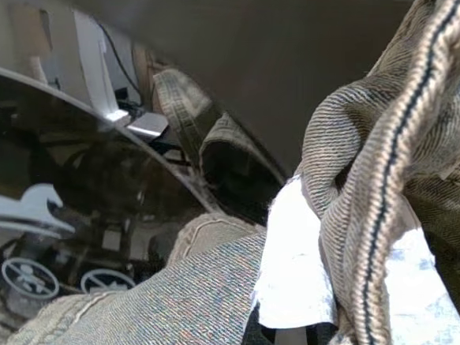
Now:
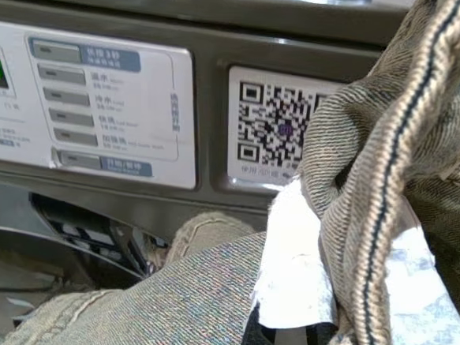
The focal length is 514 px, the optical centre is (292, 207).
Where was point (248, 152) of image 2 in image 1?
out of view
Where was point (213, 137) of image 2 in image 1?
out of view
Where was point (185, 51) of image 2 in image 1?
out of view
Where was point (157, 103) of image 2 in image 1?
out of view
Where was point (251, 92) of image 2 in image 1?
out of view
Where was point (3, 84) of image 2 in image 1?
out of view
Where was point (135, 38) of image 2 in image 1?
out of view
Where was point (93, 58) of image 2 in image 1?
out of view
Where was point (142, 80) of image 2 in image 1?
out of view
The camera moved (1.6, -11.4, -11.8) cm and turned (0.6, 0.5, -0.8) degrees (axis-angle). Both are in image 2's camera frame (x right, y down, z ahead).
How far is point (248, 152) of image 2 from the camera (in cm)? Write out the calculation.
In image 1: out of view, so can't triangulate
Depth by eye ≈ 33.3 cm
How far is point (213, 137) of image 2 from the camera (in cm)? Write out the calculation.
In image 1: out of view, so can't triangulate
Depth by eye ≈ 32.5 cm
